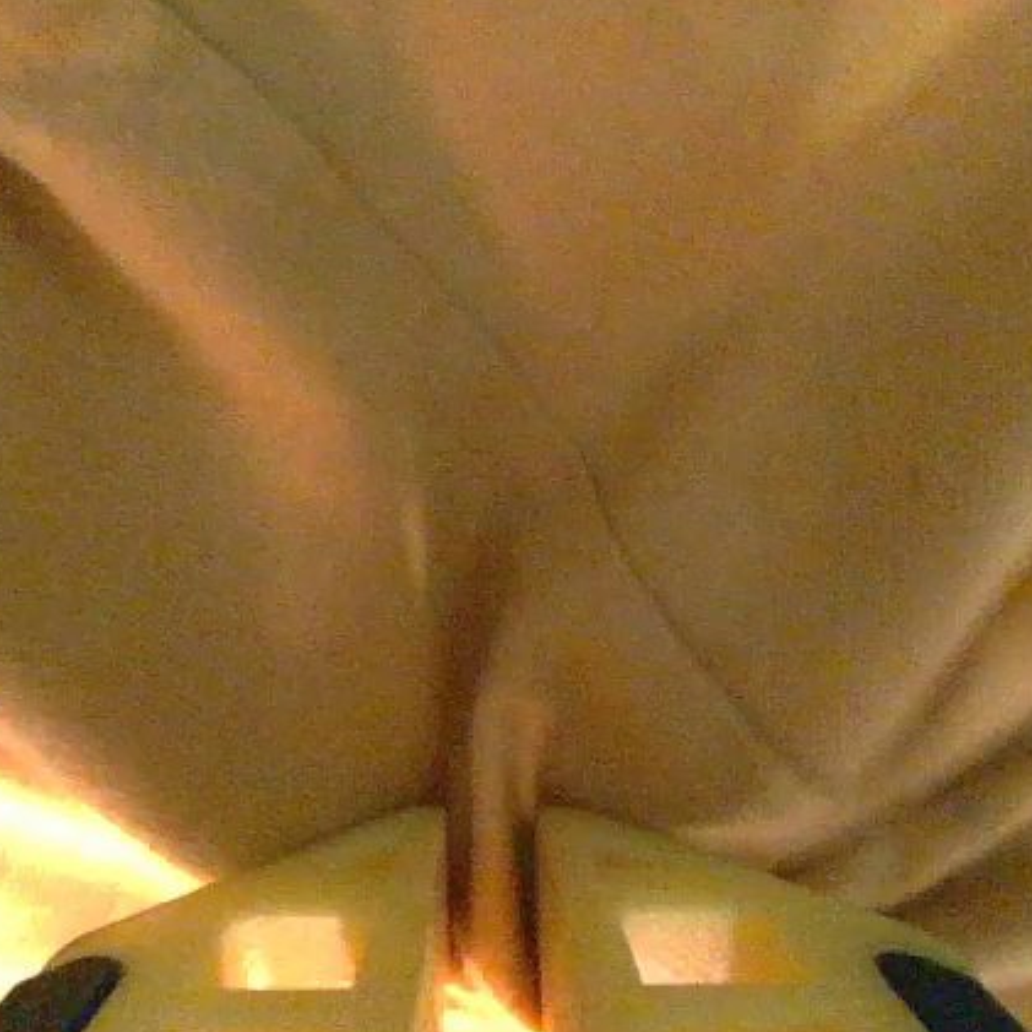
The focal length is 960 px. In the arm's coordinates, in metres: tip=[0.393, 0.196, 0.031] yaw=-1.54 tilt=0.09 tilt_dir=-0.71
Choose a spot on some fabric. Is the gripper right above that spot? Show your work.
Fabric: pixel (425, 270)
Going straight down, the gripper lands at: (489, 845)
Gap right in the picture ≈ -0.004 m
Gap up in the picture ≈ 0.055 m
Picture right, in the arm's axes = (cos(yaw), sin(yaw)) = (cos(-1.54), sin(-1.54)) = (0.031, -1.000)
Picture up, in the arm's axes = (-sin(yaw), cos(yaw)) = (1.000, 0.031)
Move = gap right × picture right + gap up × picture up = -0.004 × (0.031, -1.000) + 0.055 × (1.000, 0.031) = (0.055, 0.006) m
New position = tip + move = (0.393, 0.196) + (0.055, 0.006) = (0.448, 0.202) m
Distance to move = √(0.055² + 0.006²) = 0.055 m
Lined up (within 0.02 m)? 0.055 ≥ 0.02, so no
